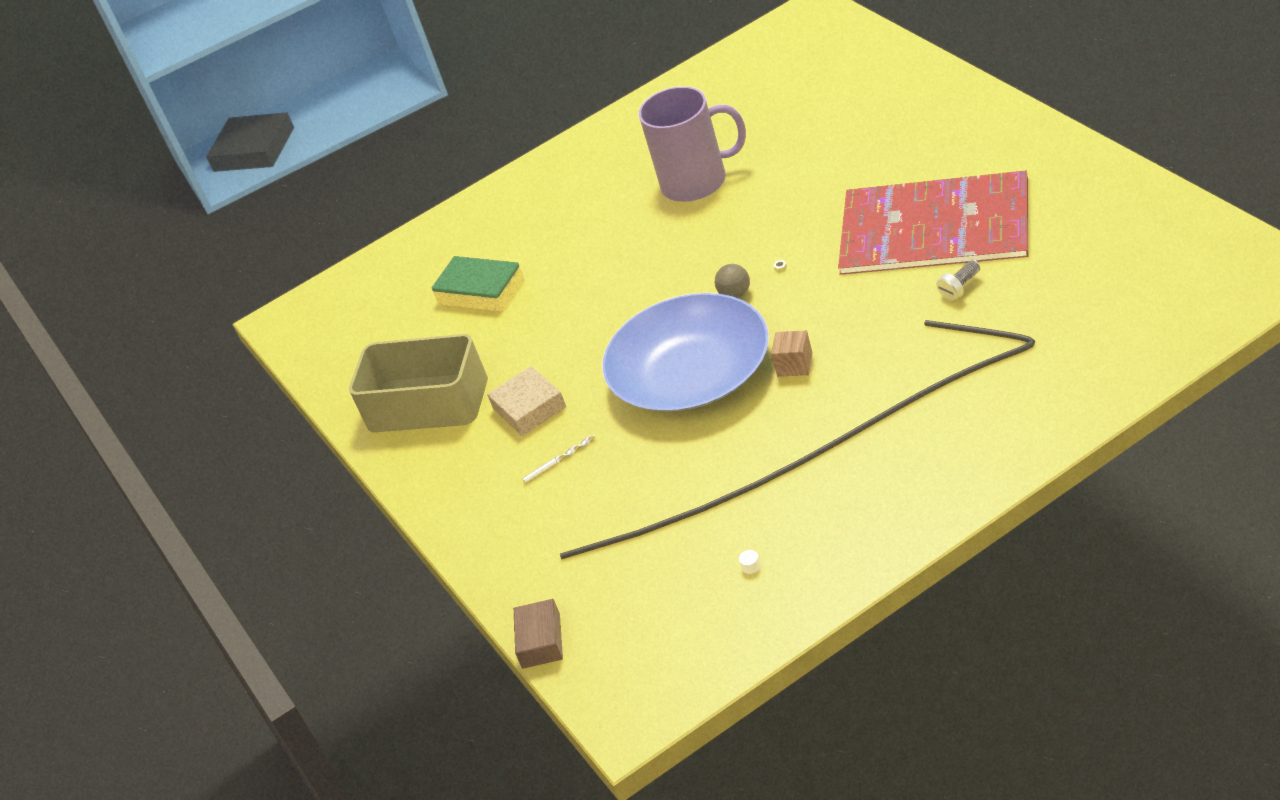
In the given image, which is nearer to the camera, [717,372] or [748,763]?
[717,372]

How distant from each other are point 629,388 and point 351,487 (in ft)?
3.749

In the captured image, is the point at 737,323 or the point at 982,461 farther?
the point at 737,323

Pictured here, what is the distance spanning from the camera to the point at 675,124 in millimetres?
2238

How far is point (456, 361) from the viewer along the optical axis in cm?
207.4

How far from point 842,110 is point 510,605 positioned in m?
0.813

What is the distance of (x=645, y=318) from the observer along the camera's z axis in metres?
2.040

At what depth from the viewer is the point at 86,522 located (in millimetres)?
3119

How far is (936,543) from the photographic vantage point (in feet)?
5.708

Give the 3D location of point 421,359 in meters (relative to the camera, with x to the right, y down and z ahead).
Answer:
(-0.244, -0.045, 2.079)

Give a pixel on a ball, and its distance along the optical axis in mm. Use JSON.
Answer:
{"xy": [732, 280], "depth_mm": 2040}

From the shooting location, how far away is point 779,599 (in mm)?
1738

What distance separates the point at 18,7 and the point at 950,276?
132.14 inches

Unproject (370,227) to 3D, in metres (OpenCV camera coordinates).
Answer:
(-0.513, -0.329, 3.541)

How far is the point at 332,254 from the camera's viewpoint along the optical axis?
3508mm

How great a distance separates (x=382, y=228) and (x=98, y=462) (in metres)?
0.695

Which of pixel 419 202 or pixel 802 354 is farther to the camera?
pixel 419 202

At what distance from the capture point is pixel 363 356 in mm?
2064
